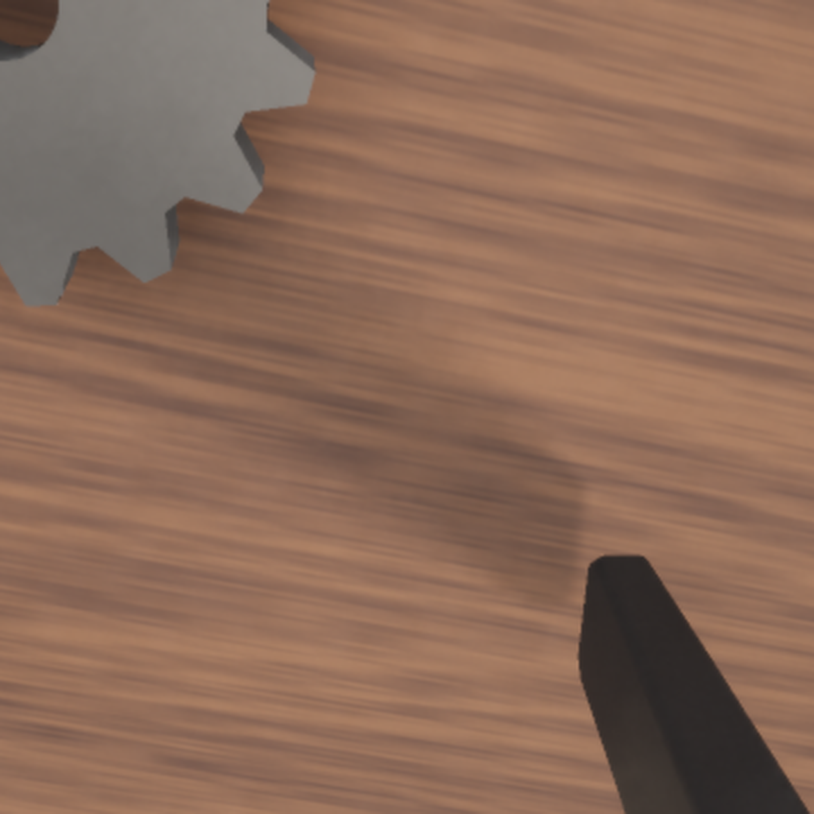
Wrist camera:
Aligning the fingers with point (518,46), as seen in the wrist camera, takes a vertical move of 0.058 meters up.
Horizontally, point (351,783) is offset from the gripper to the right.
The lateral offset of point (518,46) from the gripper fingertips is 0.030 meters to the right.
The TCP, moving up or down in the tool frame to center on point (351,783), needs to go 0.031 meters down.
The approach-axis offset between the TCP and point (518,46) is 0.008 meters.
